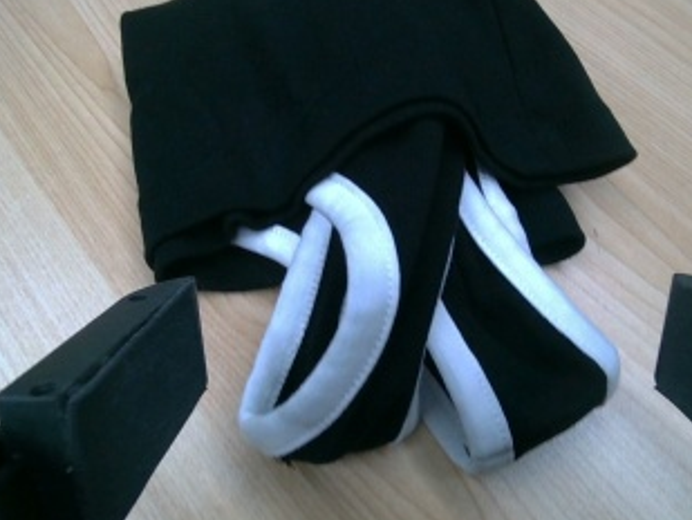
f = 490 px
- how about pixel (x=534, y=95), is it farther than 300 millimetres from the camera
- No.
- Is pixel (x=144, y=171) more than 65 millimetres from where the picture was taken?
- Yes.
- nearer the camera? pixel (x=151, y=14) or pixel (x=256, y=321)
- Pixel (x=256, y=321).
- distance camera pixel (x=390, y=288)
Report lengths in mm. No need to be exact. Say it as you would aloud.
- One hundred three millimetres.
